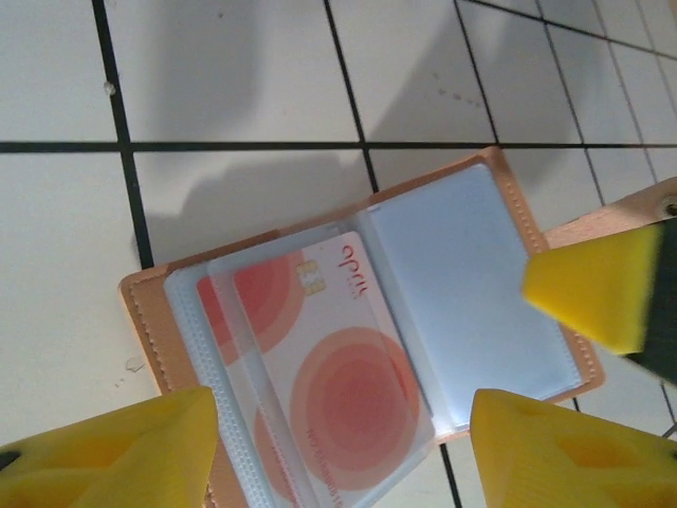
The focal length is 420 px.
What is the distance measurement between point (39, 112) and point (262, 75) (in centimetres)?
8.1

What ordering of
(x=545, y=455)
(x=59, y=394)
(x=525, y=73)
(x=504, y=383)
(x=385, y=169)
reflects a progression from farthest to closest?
(x=525, y=73) > (x=385, y=169) > (x=504, y=383) > (x=59, y=394) > (x=545, y=455)

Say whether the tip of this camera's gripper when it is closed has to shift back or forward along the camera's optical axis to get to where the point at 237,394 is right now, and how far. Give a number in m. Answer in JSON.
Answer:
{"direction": "forward", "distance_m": 0.036}

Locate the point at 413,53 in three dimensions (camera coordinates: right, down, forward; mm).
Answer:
(41, -109, 224)

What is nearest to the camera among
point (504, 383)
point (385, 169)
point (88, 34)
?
point (88, 34)

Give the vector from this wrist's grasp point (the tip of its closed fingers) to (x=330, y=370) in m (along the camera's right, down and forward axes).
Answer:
(-0.003, 0.005, 0.050)

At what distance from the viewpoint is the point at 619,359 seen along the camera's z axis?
261 mm

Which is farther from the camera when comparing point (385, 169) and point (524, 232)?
point (385, 169)

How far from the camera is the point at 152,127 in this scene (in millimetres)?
144

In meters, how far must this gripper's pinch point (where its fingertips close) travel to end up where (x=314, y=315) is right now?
0.055

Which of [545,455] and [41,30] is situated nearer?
[545,455]

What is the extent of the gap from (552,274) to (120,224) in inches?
5.33

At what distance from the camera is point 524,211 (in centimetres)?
16.6

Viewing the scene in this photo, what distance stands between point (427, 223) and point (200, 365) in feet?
0.337

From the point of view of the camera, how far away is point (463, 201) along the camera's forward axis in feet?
0.560

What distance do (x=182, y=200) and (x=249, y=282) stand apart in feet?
0.124

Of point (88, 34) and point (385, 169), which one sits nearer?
point (88, 34)

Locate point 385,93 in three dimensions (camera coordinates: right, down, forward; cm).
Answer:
(2.4, -8.0, 20.7)

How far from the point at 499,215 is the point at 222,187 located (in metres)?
0.108

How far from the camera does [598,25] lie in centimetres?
35.9

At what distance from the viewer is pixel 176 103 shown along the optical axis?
0.150 meters

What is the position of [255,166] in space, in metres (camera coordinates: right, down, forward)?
(-0.031, -0.034, 0.161)

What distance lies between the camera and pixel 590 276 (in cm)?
11.4

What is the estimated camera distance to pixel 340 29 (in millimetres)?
200

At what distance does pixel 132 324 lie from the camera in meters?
0.125

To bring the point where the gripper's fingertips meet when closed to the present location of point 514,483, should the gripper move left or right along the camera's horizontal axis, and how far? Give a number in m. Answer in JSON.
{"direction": "right", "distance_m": 0.030}

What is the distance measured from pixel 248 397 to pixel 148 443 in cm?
6.6
